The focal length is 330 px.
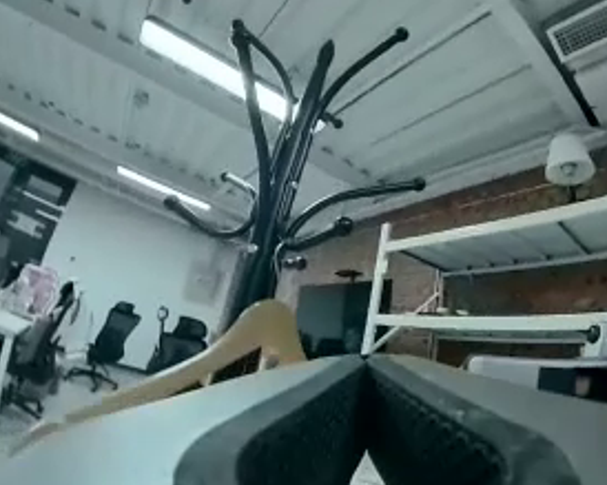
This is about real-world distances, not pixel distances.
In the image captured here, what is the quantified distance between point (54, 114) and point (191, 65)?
316.7 centimetres

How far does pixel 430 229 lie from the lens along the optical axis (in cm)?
250.7

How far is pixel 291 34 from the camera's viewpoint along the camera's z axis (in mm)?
1814

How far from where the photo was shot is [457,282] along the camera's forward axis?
209.9 centimetres

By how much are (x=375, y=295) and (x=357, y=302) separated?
0.554 meters

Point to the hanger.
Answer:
[202,364]

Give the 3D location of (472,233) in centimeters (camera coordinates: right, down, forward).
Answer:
(78.6, -2.8, 143.5)

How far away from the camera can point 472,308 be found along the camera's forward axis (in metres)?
1.937

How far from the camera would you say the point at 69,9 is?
193.5 cm

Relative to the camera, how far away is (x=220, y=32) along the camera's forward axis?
75.70 inches

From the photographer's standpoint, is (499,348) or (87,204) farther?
(87,204)

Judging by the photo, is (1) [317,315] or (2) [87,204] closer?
(1) [317,315]

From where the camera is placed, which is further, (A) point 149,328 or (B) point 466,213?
(A) point 149,328

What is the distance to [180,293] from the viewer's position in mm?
5612

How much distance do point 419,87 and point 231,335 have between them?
213.0cm

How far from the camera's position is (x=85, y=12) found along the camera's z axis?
1939mm

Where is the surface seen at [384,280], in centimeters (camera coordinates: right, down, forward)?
(48.2, 23.4, 197.8)

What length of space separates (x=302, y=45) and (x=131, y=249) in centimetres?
464.6
